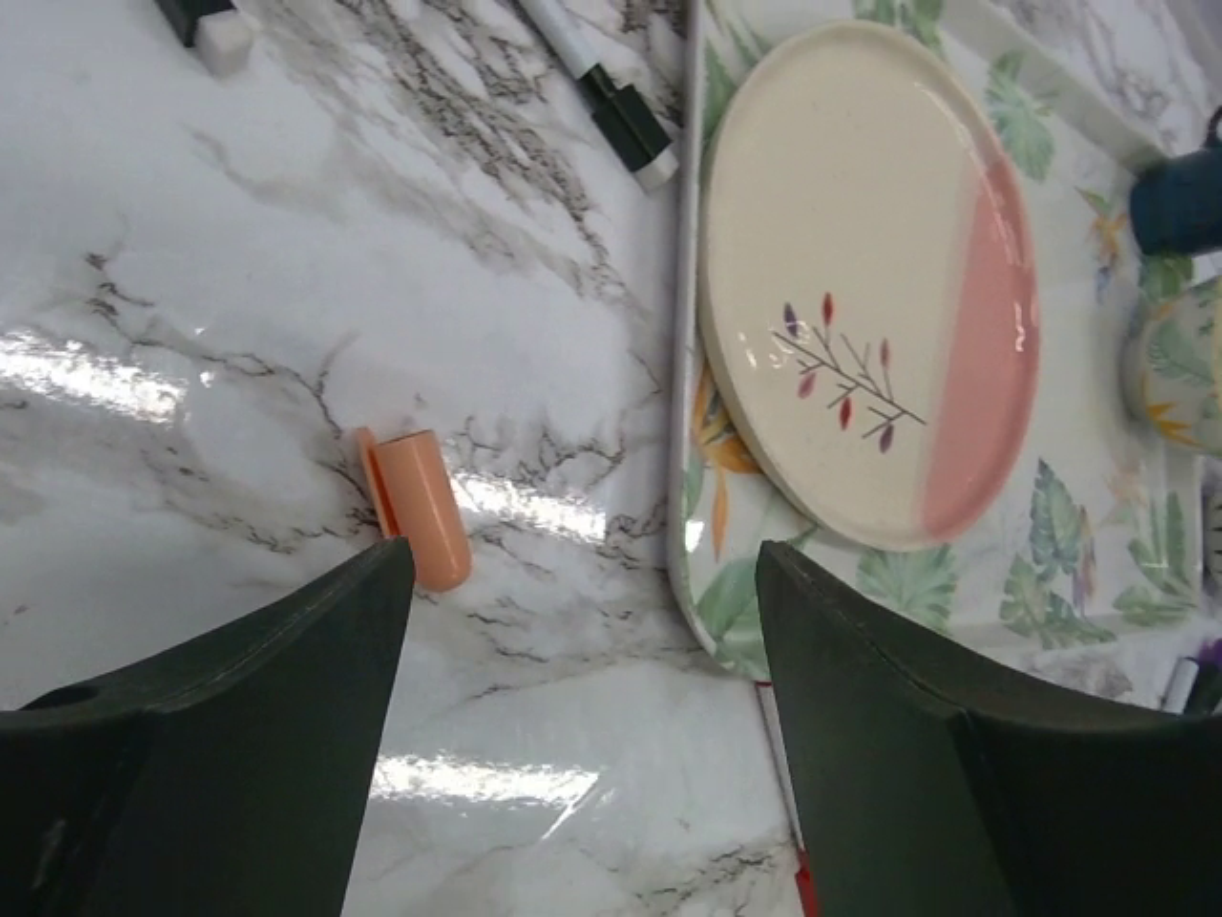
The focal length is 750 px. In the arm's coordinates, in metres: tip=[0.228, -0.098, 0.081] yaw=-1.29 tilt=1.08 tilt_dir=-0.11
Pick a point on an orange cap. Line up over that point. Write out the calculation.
Orange cap: pixel (405, 469)
Going straight down, the gripper lands at: (475, 555)
Offset right in the picture: about -0.019 m
Offset up in the picture: about 0.022 m
Picture right, in the arm's axes = (cos(yaw), sin(yaw)) = (cos(-1.29), sin(-1.29)) = (0.277, -0.961)
Picture up, in the arm's axes = (-sin(yaw), cos(yaw)) = (0.961, 0.277)
Move = offset right * picture right + offset up * picture up = -0.019 * (0.277, -0.961) + 0.022 * (0.961, 0.277) = (0.016, 0.024) m
New position = tip + move = (0.228, -0.098) + (0.016, 0.024) = (0.244, -0.074) m
Length of the move = sqrt(0.016^2 + 0.024^2) = 0.029 m
Already lined up (within 0.02 m)? 0.029 >= 0.02, so no
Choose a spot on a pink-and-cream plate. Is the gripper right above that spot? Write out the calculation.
Pink-and-cream plate: pixel (871, 329)
Going straight down, the gripper lands at: (475, 555)
Offset right in the picture: about 0.170 m
Offset up in the picture: about 0.085 m
Picture right, in the arm's axes = (cos(yaw), sin(yaw)) = (cos(-1.29), sin(-1.29)) = (0.277, -0.961)
Picture up, in the arm's axes = (-sin(yaw), cos(yaw)) = (0.961, 0.277)
Move = offset right * picture right + offset up * picture up = 0.170 * (0.277, -0.961) + 0.085 * (0.961, 0.277) = (0.129, -0.140) m
New position = tip + move = (0.228, -0.098) + (0.129, -0.140) = (0.357, -0.238) m
Length of the move = sqrt(0.129^2 + (-0.140)^2) = 0.190 m
Lined up (within 0.02 m)? 0.190 >= 0.02, so no
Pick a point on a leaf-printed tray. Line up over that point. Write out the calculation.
Leaf-printed tray: pixel (1083, 554)
Going straight down, the gripper lands at: (475, 555)
Offset right in the picture: about 0.374 m
Offset up in the picture: about -0.010 m
Picture right, in the arm's axes = (cos(yaw), sin(yaw)) = (cos(-1.29), sin(-1.29)) = (0.277, -0.961)
Picture up, in the arm's axes = (-sin(yaw), cos(yaw)) = (0.961, 0.277)
Move = offset right * picture right + offset up * picture up = 0.374 * (0.277, -0.961) + (-0.010) * (0.961, 0.277) = (0.094, -0.362) m
New position = tip + move = (0.228, -0.098) + (0.094, -0.362) = (0.322, -0.460) m
Length of the move = sqrt(0.094^2 + (-0.362)^2) = 0.374 m
Already lined up (within 0.02 m)? 0.374 >= 0.02, so no
